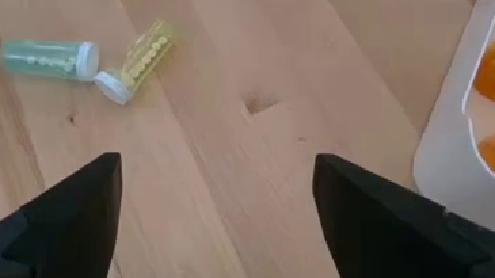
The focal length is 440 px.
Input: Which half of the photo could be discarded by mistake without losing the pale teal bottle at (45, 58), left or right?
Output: right
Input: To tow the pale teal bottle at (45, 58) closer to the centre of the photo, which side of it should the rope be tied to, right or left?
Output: right
